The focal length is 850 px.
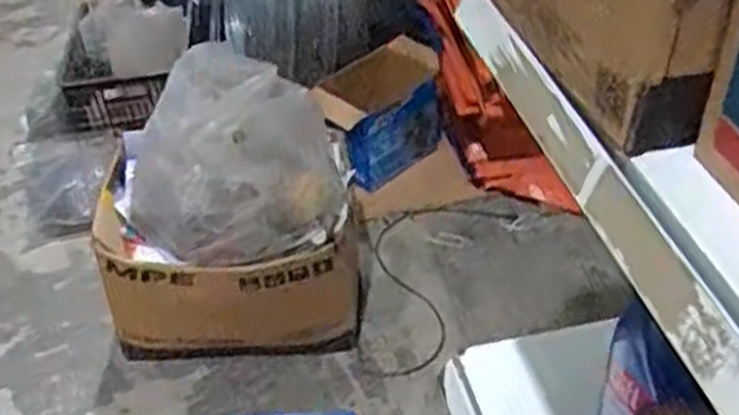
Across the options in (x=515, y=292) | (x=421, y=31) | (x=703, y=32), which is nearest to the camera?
(x=703, y=32)

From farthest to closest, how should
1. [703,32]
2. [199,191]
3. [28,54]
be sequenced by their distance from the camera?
[28,54] → [199,191] → [703,32]

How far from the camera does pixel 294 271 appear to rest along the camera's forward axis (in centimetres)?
143.9

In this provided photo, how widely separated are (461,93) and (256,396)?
0.751m

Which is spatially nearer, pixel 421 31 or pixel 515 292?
pixel 515 292

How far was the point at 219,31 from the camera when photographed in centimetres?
238.5

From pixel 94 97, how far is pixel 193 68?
27.61 inches

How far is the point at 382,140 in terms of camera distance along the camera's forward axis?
1.875m

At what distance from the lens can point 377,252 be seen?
1753 mm

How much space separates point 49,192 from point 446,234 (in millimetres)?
890

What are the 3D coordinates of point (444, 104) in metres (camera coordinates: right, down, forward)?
(0.171, -0.234, 1.925)

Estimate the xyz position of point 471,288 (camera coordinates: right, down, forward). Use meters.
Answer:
(0.214, 0.171, 1.795)

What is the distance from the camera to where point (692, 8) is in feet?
1.195

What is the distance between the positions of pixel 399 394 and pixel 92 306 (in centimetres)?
61.9

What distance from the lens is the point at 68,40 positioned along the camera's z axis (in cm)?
231.0

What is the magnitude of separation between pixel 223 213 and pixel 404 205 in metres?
0.650

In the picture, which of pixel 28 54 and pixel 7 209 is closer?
pixel 7 209

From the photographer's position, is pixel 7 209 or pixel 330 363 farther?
pixel 7 209

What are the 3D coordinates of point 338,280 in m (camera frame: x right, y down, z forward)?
(-0.054, 0.127, 1.481)

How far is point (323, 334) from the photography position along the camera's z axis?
156.8cm

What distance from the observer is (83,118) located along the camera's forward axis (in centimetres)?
197.1

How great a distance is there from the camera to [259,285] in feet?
4.735

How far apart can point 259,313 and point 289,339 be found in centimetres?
10.4
